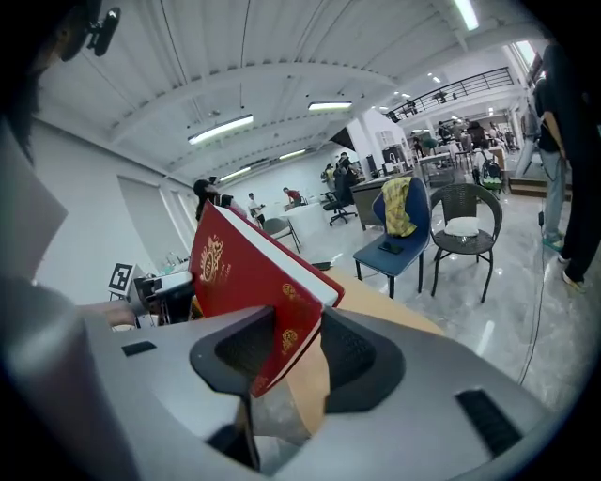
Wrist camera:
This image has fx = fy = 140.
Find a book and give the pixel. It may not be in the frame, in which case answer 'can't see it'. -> (252,282)
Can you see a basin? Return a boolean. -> false
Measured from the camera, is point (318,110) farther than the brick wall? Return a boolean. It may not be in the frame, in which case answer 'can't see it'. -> can't see it
